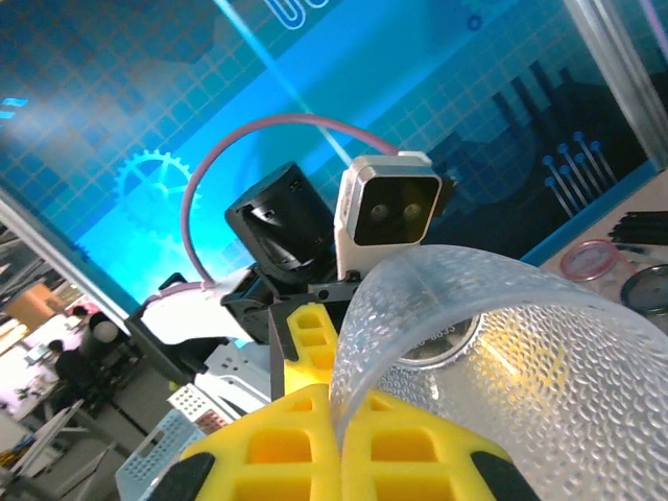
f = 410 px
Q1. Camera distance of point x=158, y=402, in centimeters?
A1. 361.7 cm.

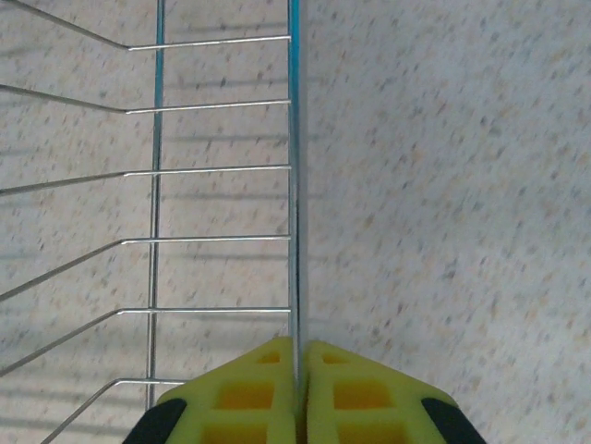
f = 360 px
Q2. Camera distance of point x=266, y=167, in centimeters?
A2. 17.9 cm.

